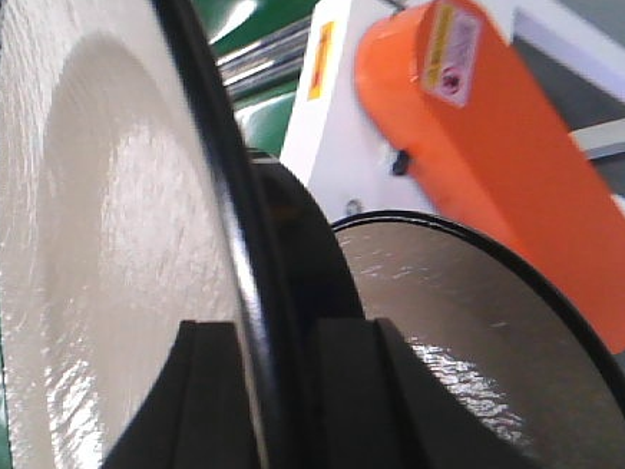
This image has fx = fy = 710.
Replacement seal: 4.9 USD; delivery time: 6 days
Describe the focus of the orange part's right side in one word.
Blurry
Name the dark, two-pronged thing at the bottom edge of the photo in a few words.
The gripper's fingers
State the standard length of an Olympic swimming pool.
An Olympic swimming pool is 50 metres long.
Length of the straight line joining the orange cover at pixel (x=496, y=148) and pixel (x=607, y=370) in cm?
36.6
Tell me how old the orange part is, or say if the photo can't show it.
Can't tell from the photo
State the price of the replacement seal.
4.9 USD
